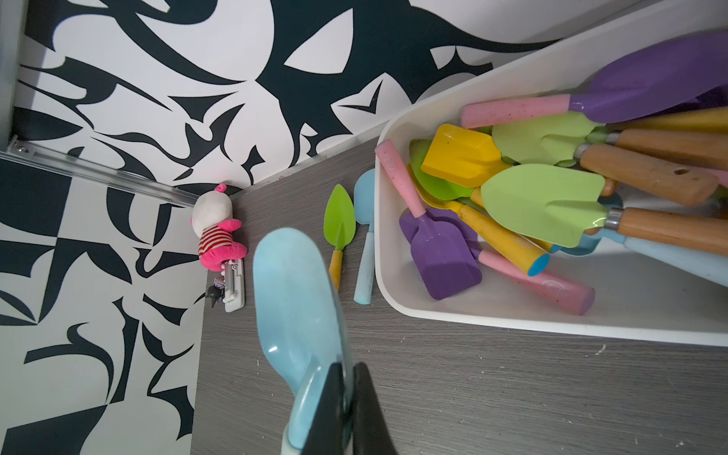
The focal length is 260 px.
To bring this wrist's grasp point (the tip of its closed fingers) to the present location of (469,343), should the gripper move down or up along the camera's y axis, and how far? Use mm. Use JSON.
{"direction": "down", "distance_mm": 80}

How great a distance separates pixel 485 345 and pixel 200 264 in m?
0.76

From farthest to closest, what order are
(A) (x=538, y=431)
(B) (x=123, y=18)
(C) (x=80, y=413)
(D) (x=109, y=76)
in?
(C) (x=80, y=413) > (D) (x=109, y=76) > (B) (x=123, y=18) > (A) (x=538, y=431)

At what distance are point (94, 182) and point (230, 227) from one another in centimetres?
32.7

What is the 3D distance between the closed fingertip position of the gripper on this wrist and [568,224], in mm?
253

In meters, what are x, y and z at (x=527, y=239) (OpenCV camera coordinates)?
(0.177, 0.010, 0.255)

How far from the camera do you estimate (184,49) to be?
338 mm

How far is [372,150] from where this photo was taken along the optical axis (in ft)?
1.48

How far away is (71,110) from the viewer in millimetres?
432

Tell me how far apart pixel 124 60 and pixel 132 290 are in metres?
0.51

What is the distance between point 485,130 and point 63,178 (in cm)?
82.8

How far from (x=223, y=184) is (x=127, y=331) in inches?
15.68

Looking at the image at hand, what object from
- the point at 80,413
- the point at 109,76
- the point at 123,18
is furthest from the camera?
the point at 80,413

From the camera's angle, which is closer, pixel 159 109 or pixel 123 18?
pixel 123 18

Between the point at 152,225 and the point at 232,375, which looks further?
the point at 152,225

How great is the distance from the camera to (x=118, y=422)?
22.82 inches

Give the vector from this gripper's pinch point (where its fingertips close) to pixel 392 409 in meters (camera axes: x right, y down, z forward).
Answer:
(0.057, 0.183, 0.258)

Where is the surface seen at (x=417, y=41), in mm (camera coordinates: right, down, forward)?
(88, -230, 333)

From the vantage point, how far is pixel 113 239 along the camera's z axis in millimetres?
611

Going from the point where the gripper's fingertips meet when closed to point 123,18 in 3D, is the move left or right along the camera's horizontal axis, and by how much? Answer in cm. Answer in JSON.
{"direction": "left", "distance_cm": 26.7}

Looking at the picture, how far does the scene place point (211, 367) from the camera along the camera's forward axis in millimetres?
639

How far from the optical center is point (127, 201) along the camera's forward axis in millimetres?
639

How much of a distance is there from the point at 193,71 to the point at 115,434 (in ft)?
2.44

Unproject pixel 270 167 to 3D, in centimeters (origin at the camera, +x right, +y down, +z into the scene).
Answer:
(-19.5, -13.9, 62.1)

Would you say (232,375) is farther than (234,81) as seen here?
Yes

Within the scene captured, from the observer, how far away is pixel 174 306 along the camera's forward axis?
693 millimetres

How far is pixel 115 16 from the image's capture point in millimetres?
297
